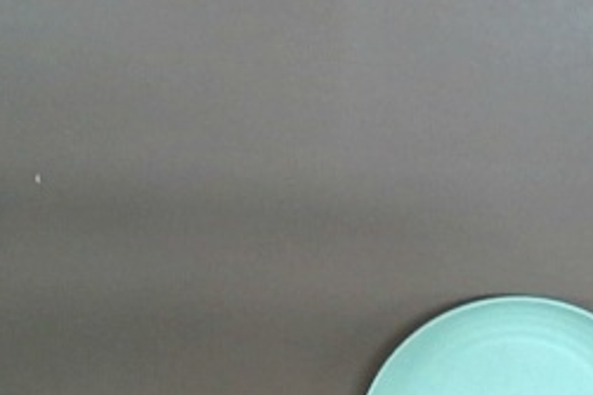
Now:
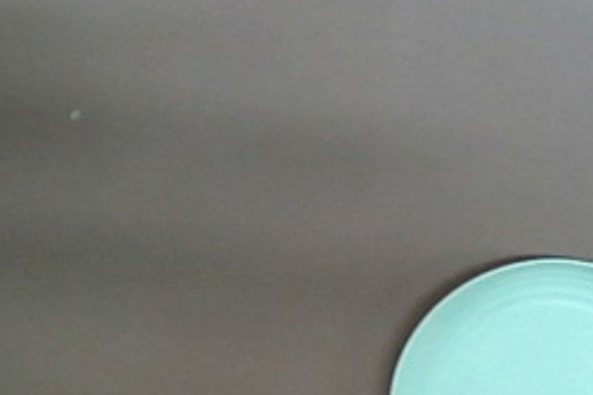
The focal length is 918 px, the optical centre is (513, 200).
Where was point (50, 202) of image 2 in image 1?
[17, 265]
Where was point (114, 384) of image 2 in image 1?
out of view
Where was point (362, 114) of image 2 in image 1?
[317, 165]
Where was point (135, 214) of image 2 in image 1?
[100, 273]
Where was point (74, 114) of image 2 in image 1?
[38, 178]
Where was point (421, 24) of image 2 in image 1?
[370, 76]
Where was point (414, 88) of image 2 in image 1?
[366, 138]
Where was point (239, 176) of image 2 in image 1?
[200, 231]
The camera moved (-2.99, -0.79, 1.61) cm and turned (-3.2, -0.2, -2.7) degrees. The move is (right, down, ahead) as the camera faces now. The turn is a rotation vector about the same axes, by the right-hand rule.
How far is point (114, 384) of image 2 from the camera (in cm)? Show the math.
Match in image 1: out of view, so can't triangulate
Depth: about 65.1 cm
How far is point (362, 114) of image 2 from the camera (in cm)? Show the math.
Match in image 1: (317, 165)
Lens distortion: small
With the camera's turn undone = (317, 165) rotated by (3.2, 0.2, 2.7) degrees = (323, 104)
Parallax in x = 323 - 362 = -39 px
Pixels from centre = 323 - 513 = -190 px
Depth = (focal length * move right - pixels from centre * move ahead) / parallax = (918 * (-2.99) - (-190) * 1.61) / (-39) = (-2744.82 - (-305.9)) / (-39) = -2438.92 / (-39) = 62.5 cm
